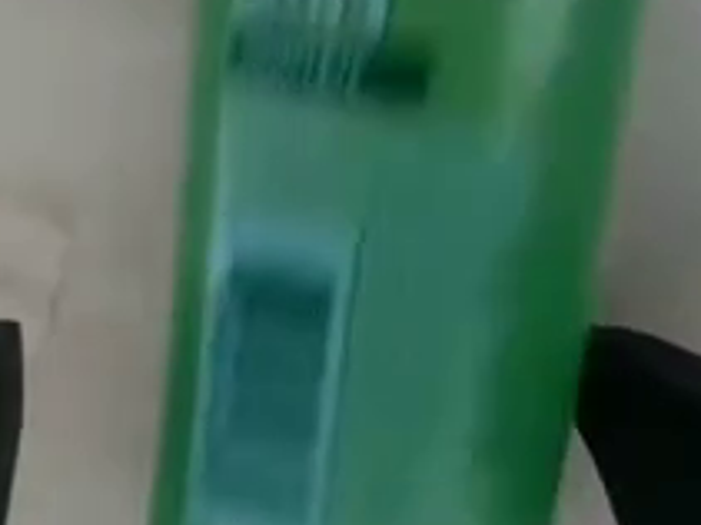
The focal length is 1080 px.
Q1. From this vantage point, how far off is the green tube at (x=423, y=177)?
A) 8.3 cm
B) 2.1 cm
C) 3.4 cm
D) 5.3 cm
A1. A

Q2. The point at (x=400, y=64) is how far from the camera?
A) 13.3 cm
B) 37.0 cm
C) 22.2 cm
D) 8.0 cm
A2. D

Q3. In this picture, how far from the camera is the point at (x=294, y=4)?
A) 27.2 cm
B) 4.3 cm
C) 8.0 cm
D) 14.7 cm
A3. C

